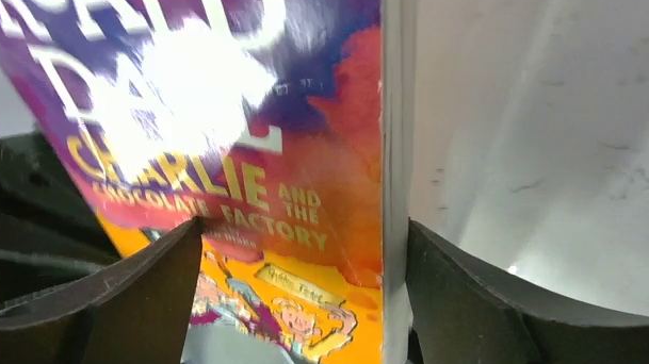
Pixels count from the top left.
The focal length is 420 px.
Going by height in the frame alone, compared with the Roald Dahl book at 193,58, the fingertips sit lower.
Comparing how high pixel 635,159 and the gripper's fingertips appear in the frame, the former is higher.
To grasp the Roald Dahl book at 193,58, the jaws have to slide left.
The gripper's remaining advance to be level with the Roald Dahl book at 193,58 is 0.008 metres.
